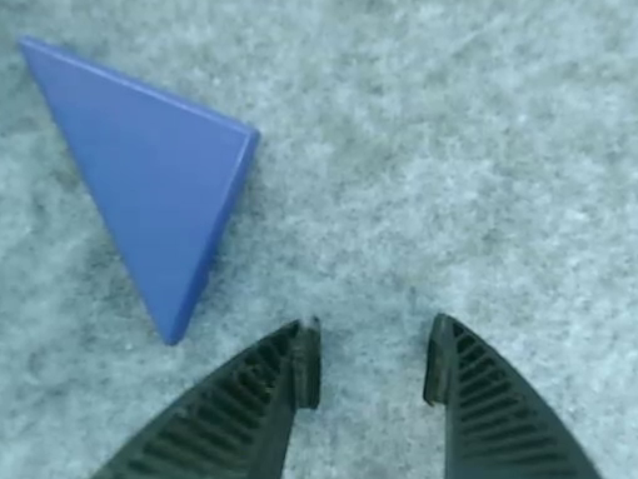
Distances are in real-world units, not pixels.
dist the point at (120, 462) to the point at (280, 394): 2.7 centimeters
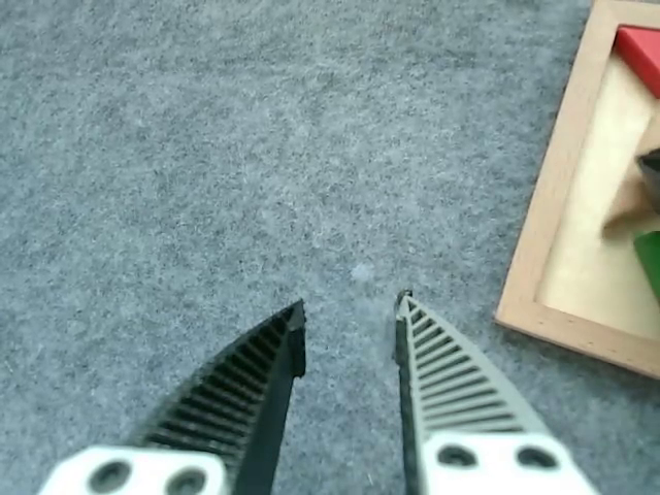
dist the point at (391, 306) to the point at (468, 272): 2.9 centimeters
